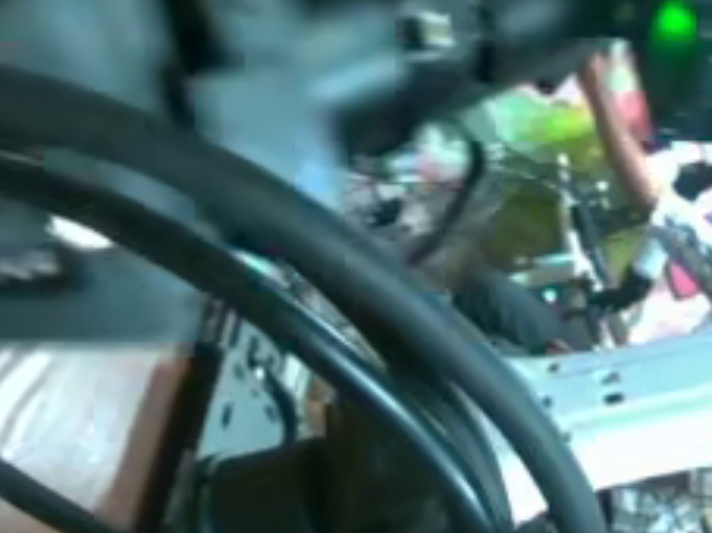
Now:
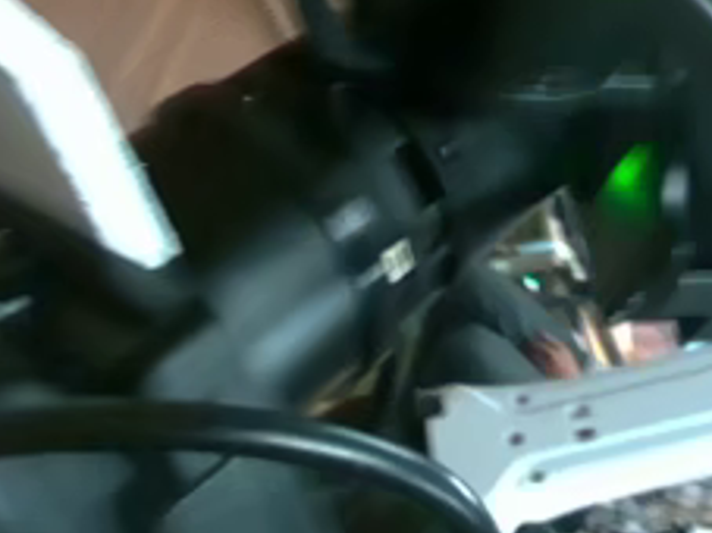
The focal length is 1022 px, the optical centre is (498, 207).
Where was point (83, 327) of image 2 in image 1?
moved
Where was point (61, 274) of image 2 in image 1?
moved
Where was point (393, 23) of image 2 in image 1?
moved
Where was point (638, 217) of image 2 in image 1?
moved
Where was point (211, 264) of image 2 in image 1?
moved
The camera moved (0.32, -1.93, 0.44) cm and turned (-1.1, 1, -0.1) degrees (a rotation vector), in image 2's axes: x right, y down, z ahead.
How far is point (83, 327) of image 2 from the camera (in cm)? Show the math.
Match in image 1: it moved, so can't triangulate
Depth ≈ 13.7 cm
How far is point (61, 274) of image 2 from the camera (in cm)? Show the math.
Match in image 1: it moved, so can't triangulate
Depth ≈ 14.0 cm
